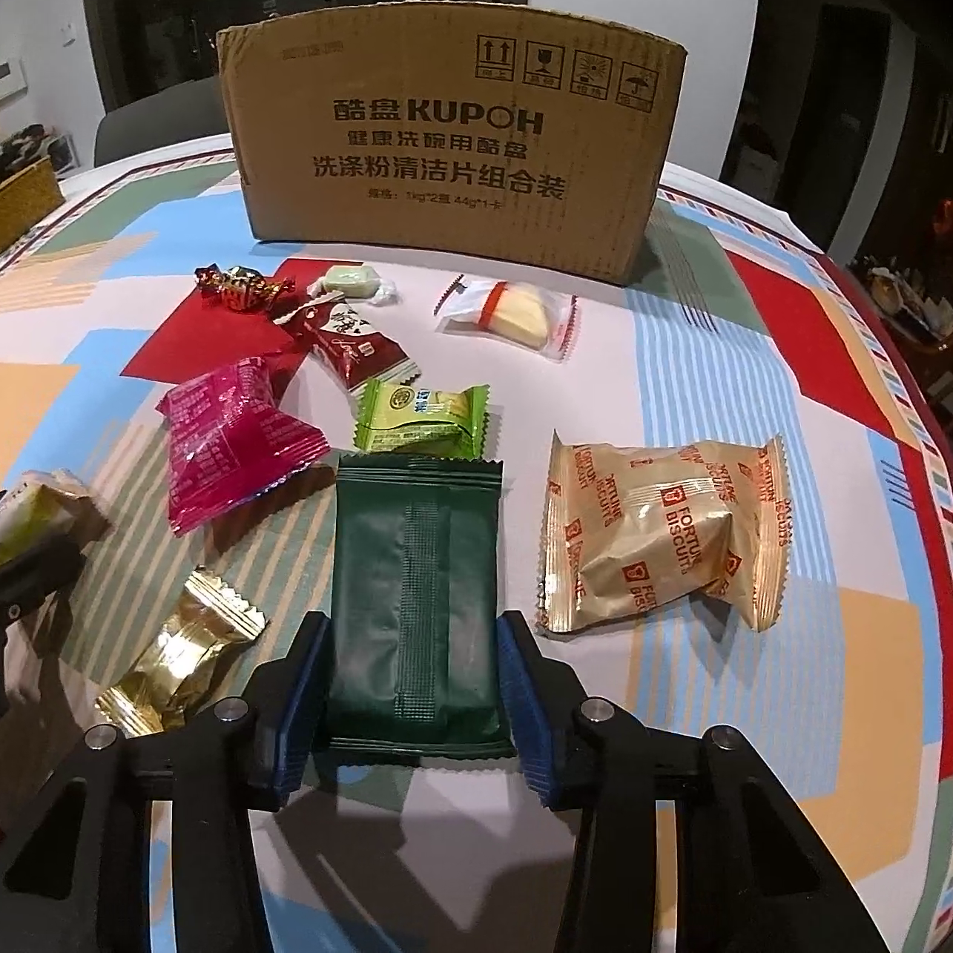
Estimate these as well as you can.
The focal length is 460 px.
### If we keep only the pixel columns to the left of the dark green packet at column 415, row 522's center, is the pink packet at column 234, row 446's center kept?
yes

### If the image were mirrored left to right before planning, on which side, left or right, would the pink packet at column 234, row 446 appear?
right

